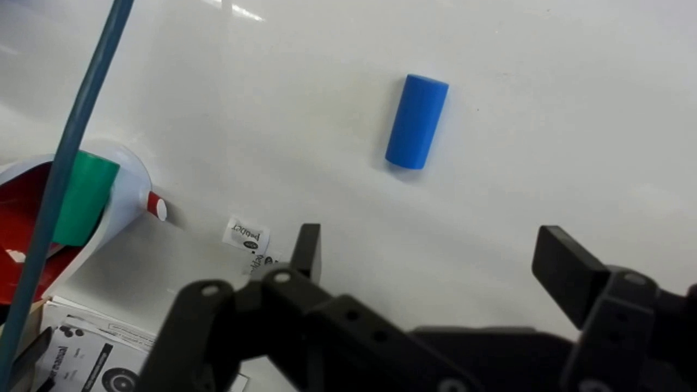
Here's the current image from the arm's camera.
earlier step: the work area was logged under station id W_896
Q: Of the two, point (515, 60) and the point at (245, 237), which is closest to the camera?
A: point (515, 60)
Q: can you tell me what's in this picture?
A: a black robot gripper is over a shiny white surface with a blue cylinder on it, and there's a white container with red and green things inside, some printed packaging and a blue-grey cable on the left.
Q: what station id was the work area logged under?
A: station id W_896
Q: Between point (157, 107) and point (259, 141), how far is it in centimeters?
A: ~8.3 centimetres
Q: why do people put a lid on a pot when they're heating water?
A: the lid keeps the heat in, so the water boils faster.
Q: If you stretched a string from the point at (245, 237) straight to point (653, 24), how long would it be in centimeters?
A: ~33.3 centimetres
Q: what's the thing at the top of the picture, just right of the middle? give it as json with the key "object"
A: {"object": "blue cylinder"}
